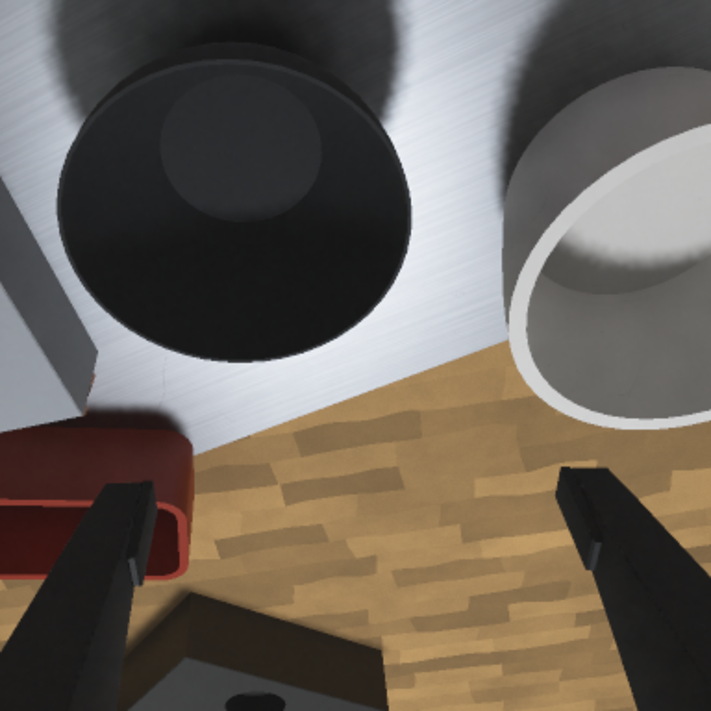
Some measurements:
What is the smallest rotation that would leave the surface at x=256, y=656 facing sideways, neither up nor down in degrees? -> 0
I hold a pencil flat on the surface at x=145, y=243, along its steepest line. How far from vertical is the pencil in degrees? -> 31
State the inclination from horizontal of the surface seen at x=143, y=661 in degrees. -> 90
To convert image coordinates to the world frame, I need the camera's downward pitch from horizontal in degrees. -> 48
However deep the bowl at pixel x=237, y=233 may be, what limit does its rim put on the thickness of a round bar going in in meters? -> 0.090
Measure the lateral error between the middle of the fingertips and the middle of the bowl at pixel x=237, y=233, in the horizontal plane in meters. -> 0.026
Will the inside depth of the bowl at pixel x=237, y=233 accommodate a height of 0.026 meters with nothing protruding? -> Yep
